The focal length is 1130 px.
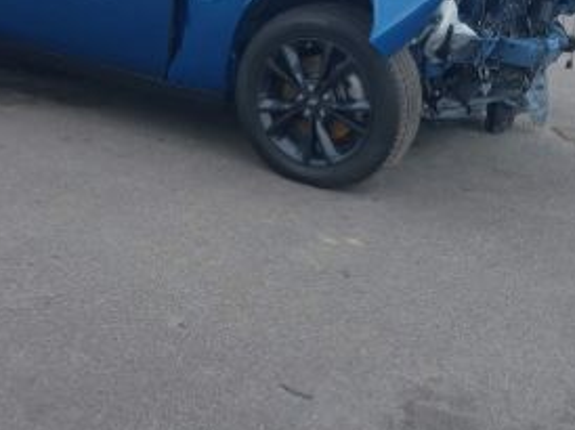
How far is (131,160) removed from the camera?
4960 mm

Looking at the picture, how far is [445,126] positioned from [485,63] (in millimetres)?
1009

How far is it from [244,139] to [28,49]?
3.78 feet

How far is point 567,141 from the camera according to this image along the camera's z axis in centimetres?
633

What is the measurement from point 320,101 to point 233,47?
1.52ft

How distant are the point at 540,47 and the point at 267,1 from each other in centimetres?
127

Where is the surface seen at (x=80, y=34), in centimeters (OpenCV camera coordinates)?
(-96, -84, 516)

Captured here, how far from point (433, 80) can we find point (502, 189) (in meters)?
0.61

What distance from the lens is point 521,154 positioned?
5.93m

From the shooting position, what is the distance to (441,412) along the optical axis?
3192 mm

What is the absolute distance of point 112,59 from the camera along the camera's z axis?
5.17 meters

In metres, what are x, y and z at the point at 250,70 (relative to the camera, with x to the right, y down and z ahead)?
(-0.16, -0.63, 4.88)

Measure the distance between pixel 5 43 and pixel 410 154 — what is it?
6.81 feet

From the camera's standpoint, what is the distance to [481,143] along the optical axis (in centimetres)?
599

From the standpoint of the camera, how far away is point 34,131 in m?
5.21

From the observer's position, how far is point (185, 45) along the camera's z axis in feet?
16.3

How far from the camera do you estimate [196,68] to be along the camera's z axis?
4987 millimetres

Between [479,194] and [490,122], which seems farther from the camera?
[490,122]

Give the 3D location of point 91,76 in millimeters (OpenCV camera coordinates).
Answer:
(-961, -679, 5458)

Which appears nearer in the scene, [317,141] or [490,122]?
[317,141]

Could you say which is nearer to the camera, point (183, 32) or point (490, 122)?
point (183, 32)
